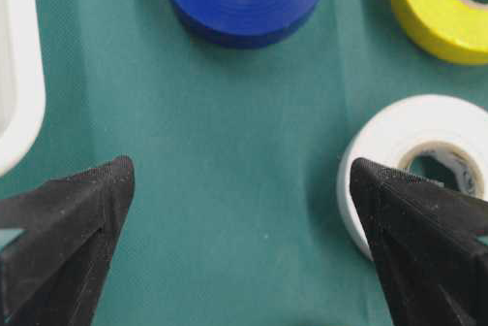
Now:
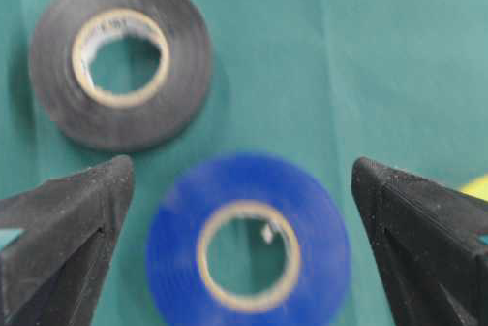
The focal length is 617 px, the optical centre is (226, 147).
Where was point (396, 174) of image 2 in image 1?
on the gripper
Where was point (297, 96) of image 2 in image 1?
out of view
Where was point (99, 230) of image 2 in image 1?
on the gripper
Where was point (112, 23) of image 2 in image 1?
out of view
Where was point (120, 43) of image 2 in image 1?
out of view
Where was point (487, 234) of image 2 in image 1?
on the gripper
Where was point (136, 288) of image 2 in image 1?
out of view
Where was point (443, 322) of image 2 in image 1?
on the gripper
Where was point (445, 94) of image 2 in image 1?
out of view
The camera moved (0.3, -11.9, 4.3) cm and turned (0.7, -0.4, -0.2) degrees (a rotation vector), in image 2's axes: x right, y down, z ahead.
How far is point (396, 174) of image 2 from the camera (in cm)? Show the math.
Same point in image 1: it moves with the camera, so can't triangulate
Estimated depth ≈ 14.2 cm
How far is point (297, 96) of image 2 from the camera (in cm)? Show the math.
Same point in image 1: out of view, so can't triangulate
Estimated depth ≈ 25.3 cm
